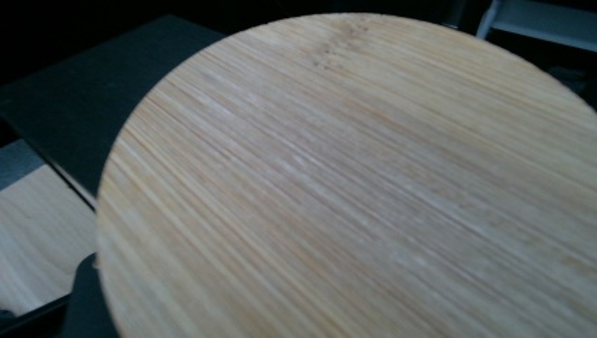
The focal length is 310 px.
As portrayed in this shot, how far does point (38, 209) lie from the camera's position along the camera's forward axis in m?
0.448

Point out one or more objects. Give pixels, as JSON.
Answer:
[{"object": "bamboo lid", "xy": [352, 183]}]

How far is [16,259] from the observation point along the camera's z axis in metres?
0.400

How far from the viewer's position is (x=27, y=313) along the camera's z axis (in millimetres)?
328

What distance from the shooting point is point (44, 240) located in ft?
1.367

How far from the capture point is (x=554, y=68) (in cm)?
164.1

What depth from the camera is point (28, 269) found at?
391 mm

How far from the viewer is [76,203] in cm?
45.5
